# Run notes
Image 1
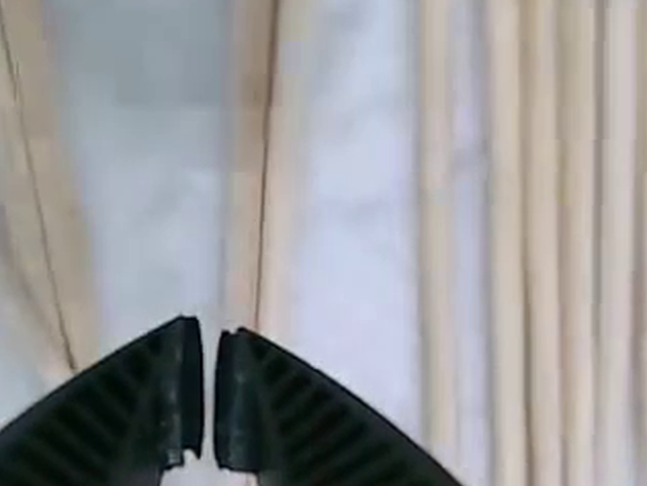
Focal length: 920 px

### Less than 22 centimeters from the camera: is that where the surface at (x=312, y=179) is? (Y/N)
Y.

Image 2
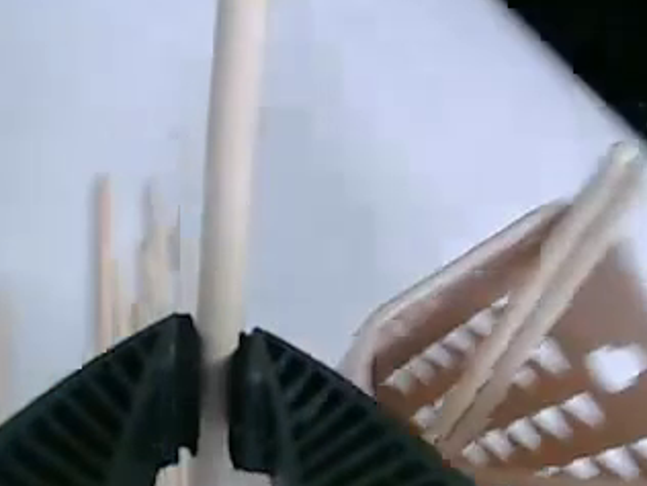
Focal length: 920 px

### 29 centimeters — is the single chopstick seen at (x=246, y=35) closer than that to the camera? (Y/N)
Y.

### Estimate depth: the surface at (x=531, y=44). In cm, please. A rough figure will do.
42 centimeters.

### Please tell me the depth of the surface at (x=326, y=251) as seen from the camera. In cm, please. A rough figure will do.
36 centimeters.

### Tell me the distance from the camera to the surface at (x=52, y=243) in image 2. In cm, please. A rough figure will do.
33 centimeters.

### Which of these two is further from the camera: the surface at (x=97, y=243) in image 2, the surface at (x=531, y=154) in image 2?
The surface at (x=531, y=154) in image 2.

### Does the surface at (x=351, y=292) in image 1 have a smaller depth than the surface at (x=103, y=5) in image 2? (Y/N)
Y.

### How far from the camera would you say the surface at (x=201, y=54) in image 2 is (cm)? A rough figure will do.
37 centimeters.

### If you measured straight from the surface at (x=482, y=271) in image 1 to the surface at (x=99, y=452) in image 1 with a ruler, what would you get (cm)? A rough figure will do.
8 centimeters.

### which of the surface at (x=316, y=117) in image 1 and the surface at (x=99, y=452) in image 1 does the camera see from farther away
The surface at (x=316, y=117) in image 1.

